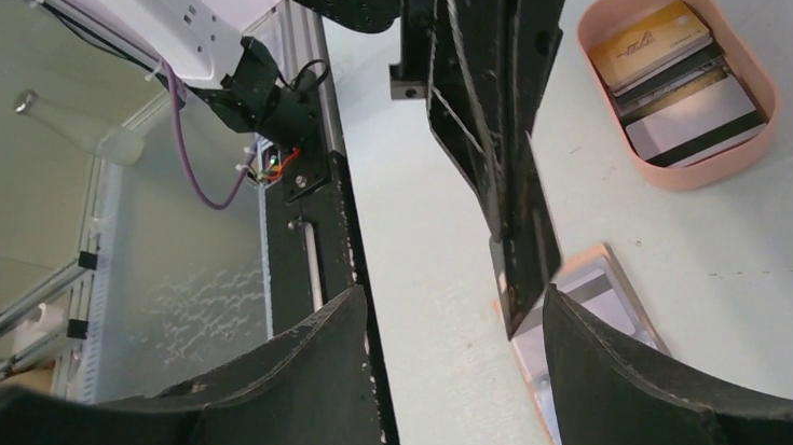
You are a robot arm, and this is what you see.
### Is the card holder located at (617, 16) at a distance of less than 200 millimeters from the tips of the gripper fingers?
no

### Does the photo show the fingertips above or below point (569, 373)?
above

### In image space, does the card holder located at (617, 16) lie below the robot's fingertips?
no

